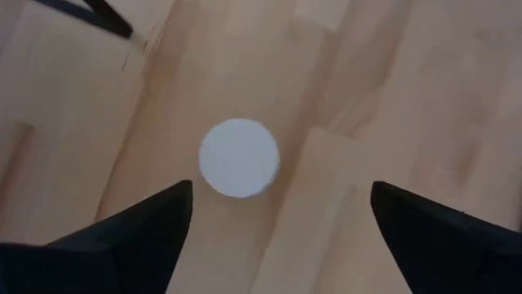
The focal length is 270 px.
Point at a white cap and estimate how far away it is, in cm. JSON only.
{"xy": [238, 158], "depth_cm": 14.8}
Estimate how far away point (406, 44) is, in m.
0.223
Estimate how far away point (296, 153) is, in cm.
21.8
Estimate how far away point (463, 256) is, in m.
0.065
